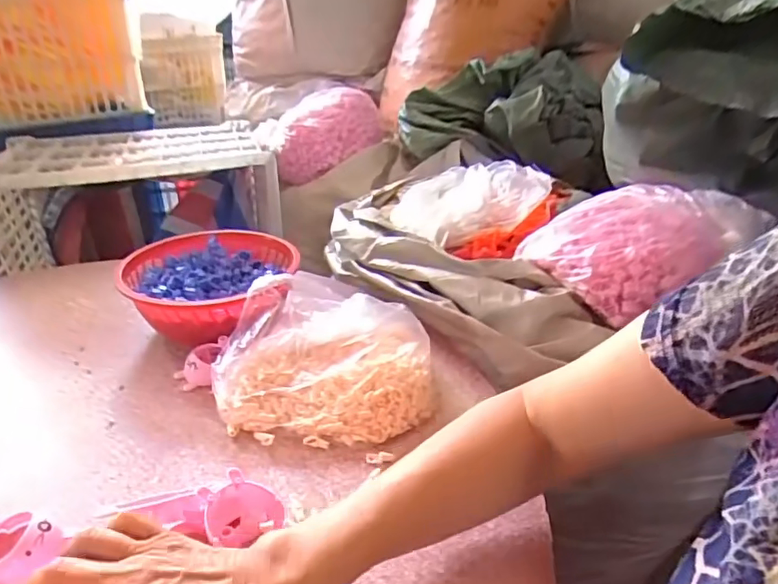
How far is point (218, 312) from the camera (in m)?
0.644
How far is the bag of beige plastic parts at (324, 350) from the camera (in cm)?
55.8
